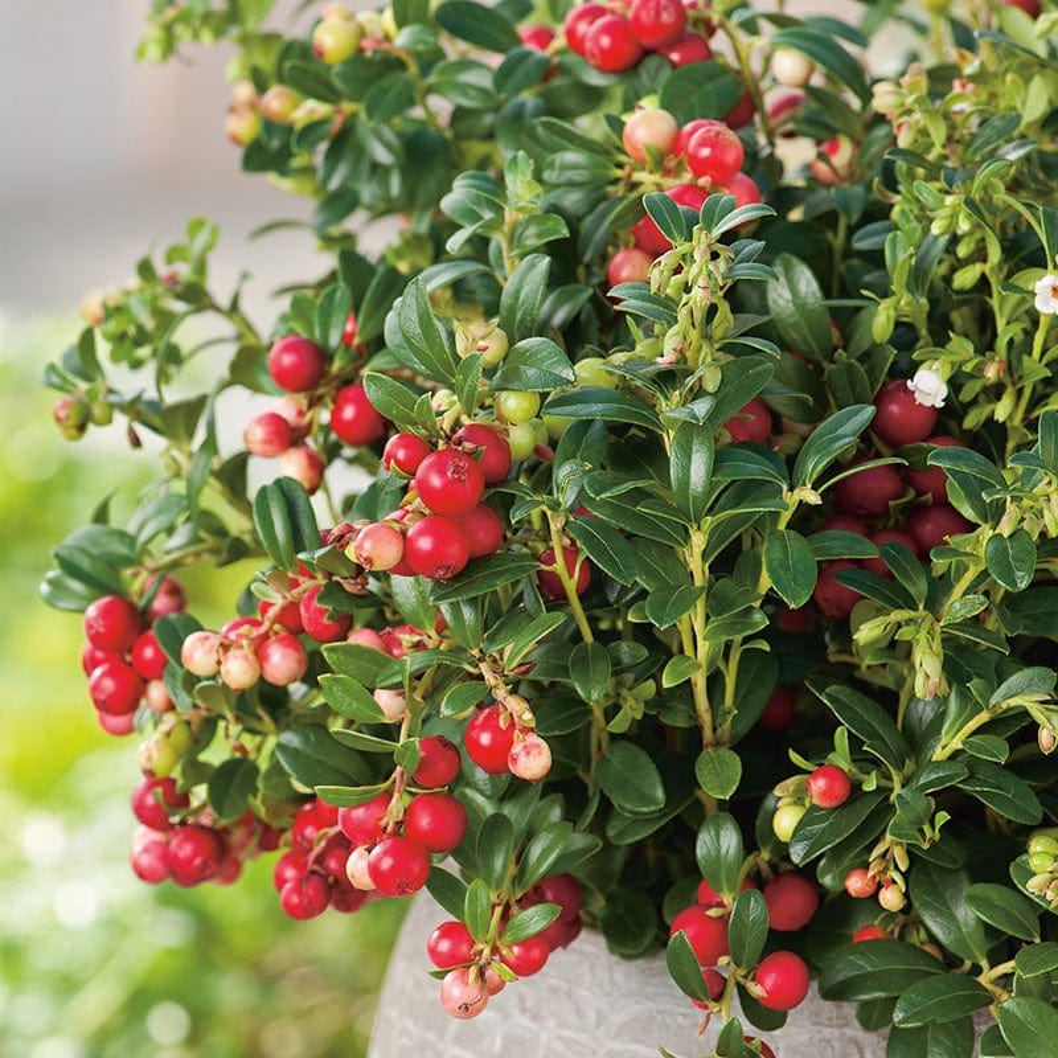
Operator: Find the depth of the green leaf at column 876, row 971. In millimetres, please.
Robot: 323
Operator: Camera distance of the small round fruit at column 901, row 415? In millimetres, please.
Robot: 334
Operator: What's the depth of the red berry at column 450, row 482 in this frame? In millimetres, please.
Robot: 297
Operator: So which is further, the berry cluster at column 501, row 950 or the spot at pixel column 230, row 507?
Robot: spot at pixel column 230, row 507
Operator: Work out how far the spot at pixel column 363, row 154 is from the camera's viewpoint. In millimetres, please.
Robot: 400
Operator: Could you estimate how far the spot at pixel column 861, row 823 is from the camera? In millimetres, please.
Robot: 321
Operator: Camera distance of the spot at pixel column 798, row 737? In millimetres, please.
Robot: 356
Operator: Between the red berry at column 450, row 482 and the small round fruit at column 901, row 415, how far is it? In millimetres, please.
Robot: 74
